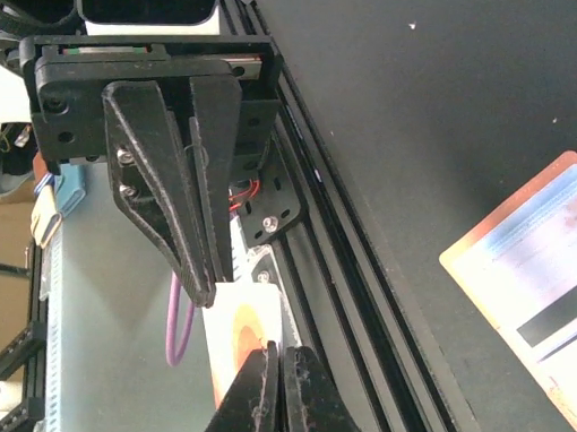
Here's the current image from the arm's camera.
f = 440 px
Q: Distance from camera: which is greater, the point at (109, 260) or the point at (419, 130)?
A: Looks like the point at (109, 260).
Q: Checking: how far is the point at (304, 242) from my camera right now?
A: Its depth is about 39.1 centimeters.
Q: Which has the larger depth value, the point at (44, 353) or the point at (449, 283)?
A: The more distant is the point at (44, 353).
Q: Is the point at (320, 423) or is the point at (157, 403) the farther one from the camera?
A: The point at (157, 403), by depth.
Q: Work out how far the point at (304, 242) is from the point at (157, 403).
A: Looks like 24.1 centimeters.
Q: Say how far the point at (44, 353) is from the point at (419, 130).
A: Estimated: 63.7 centimeters.
